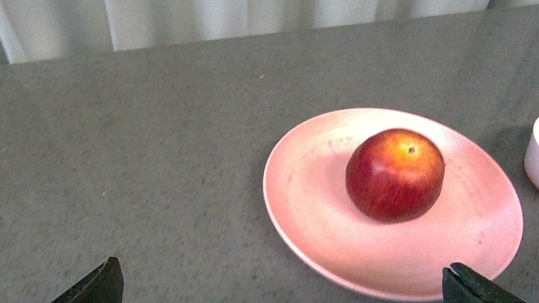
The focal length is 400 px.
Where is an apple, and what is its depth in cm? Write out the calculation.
Pixel: (395, 170)
Edge pixels: (346, 175), (443, 175)
Apparent size = 443 - 346 = 97 px
Real size ≈ 7.7 cm
Depth = focal length · real size / apparent size = 400 · 7.7 / 97 = 31.8 cm
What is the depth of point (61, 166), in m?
0.435
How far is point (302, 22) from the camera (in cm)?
64.7
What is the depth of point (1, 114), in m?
0.507
